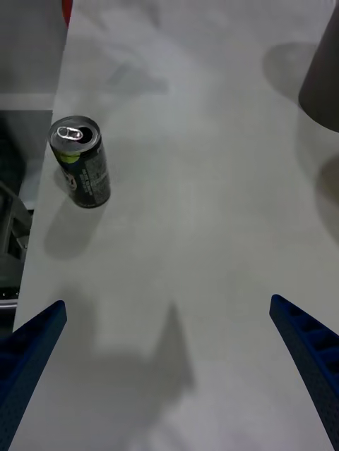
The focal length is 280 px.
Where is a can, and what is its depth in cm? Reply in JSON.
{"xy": [79, 148], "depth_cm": 26.8}
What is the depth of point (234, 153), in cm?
42.0
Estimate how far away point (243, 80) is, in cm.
50.9
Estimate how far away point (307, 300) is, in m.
0.32
